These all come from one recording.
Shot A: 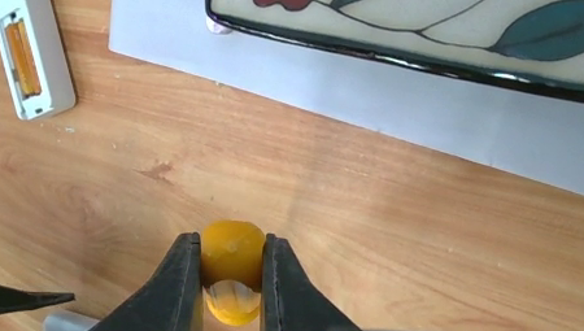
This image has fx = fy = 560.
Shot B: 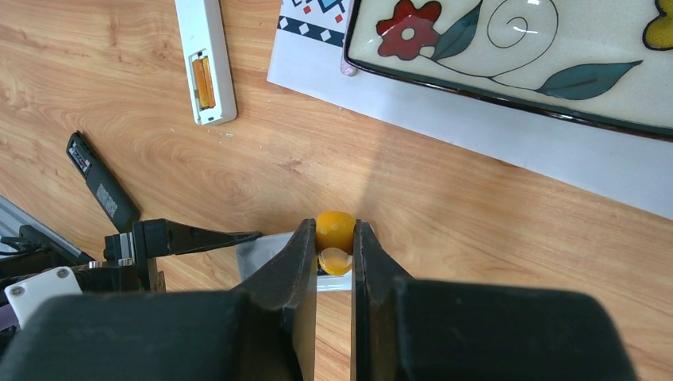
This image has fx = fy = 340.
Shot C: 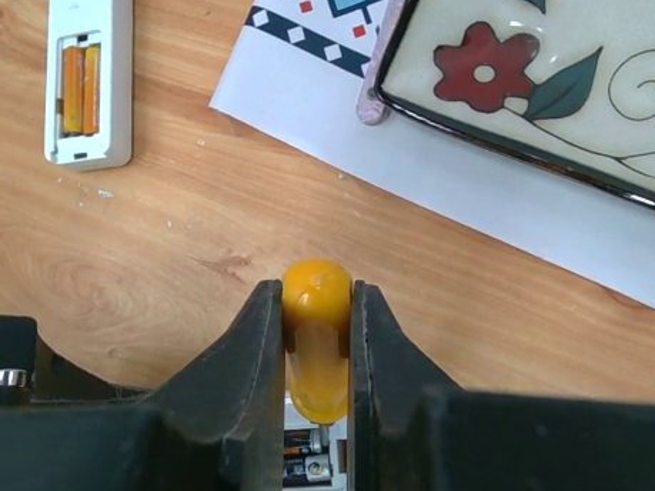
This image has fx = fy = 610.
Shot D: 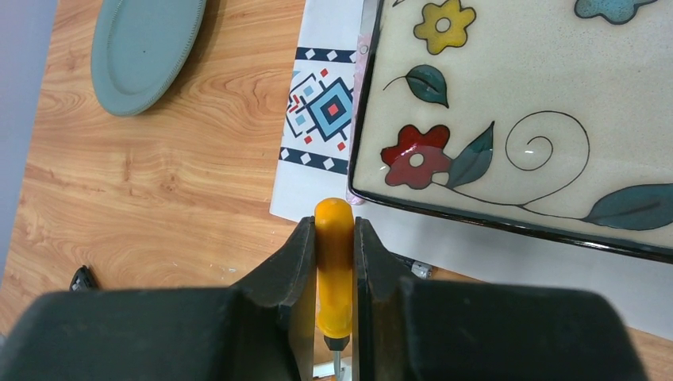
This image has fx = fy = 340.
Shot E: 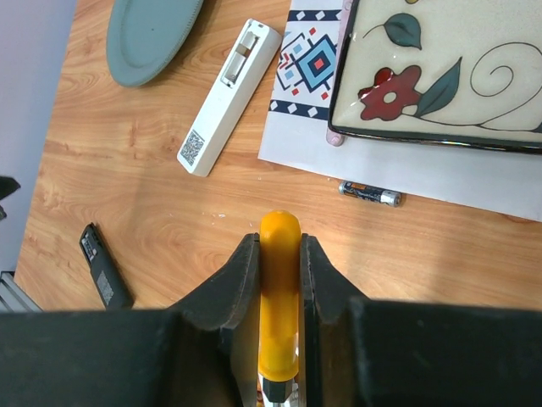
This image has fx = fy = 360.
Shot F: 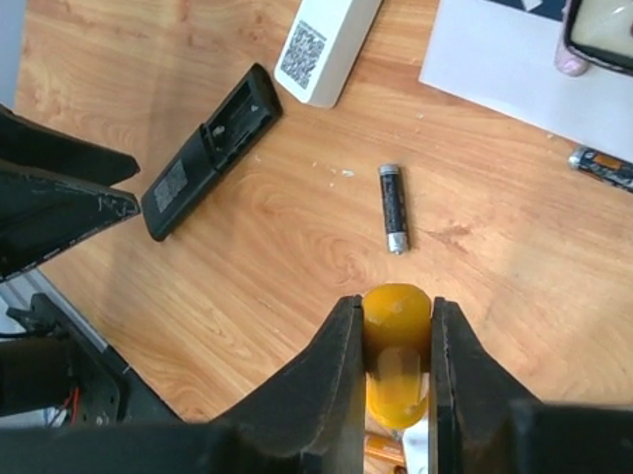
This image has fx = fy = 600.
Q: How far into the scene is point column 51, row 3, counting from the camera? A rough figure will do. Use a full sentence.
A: Measured from the camera, point column 51, row 3 is 623 mm away.
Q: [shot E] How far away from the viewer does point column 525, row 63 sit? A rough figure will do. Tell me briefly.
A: The camera depth at point column 525, row 63 is 186 mm.
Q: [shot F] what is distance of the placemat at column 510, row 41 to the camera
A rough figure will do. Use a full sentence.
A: The distance between the camera and the placemat at column 510, row 41 comes out to 239 mm.
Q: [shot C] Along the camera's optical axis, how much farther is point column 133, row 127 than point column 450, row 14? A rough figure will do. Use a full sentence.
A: Depth-wise, point column 133, row 127 exceeds point column 450, row 14 by 48 mm.
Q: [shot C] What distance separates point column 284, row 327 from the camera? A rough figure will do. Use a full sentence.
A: Along the camera's viewing axis, point column 284, row 327 is 130 mm out.
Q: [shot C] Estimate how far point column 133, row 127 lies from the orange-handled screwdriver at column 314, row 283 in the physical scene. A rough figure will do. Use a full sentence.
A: The orange-handled screwdriver at column 314, row 283 and point column 133, row 127 are 197 mm apart.
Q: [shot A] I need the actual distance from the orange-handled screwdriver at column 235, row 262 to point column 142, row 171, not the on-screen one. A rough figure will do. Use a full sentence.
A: The Euclidean distance from the orange-handled screwdriver at column 235, row 262 to point column 142, row 171 measures 201 mm.
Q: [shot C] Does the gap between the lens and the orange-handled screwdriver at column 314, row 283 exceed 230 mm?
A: Nope.
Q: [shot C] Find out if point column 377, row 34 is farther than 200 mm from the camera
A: Yep.
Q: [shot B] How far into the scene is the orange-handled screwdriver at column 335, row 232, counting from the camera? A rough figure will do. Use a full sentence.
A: The orange-handled screwdriver at column 335, row 232 is at a depth of 124 mm.
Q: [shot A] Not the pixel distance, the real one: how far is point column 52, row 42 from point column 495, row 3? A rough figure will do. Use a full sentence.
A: Point column 52, row 42 and point column 495, row 3 sit about 239 mm from each other.
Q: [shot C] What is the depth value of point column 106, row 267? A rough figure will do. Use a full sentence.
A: By my estimate, point column 106, row 267 is 285 mm from the camera.
